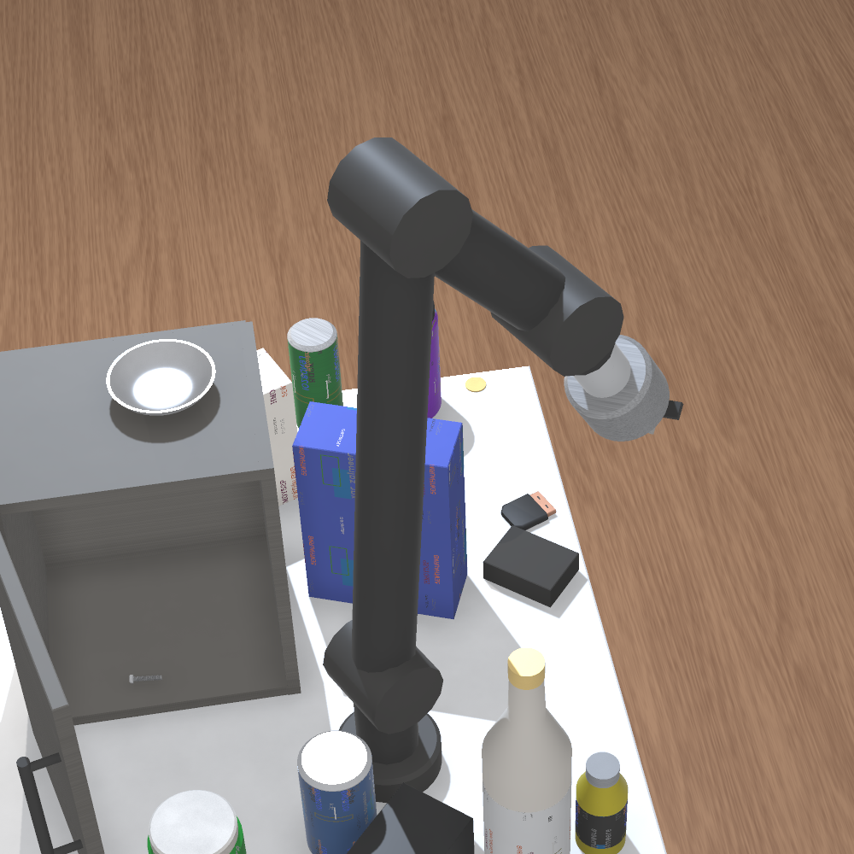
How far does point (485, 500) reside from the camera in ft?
7.45

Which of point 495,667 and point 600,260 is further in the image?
point 600,260

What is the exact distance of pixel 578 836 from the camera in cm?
193.9

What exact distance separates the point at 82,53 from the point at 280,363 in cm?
100.3

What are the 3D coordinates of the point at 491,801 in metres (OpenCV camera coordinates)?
(0.055, 0.317, 1.814)

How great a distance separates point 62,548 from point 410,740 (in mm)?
446

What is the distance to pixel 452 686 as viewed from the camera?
2.09 meters

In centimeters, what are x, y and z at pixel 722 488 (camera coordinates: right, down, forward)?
(44.7, 9.4, 323.8)

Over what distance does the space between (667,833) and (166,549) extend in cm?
91.8

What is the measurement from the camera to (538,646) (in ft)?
6.97

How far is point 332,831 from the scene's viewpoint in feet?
6.24

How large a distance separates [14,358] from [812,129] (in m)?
2.23

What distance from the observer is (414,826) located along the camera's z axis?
189.0cm

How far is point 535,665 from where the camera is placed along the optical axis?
1718mm

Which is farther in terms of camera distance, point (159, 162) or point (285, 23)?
point (285, 23)

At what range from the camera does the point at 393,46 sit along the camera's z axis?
411.9cm

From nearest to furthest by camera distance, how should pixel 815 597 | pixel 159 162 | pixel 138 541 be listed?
pixel 138 541 → pixel 815 597 → pixel 159 162

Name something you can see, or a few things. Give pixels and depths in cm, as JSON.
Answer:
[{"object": "can", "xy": [336, 791], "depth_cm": 186.1}]
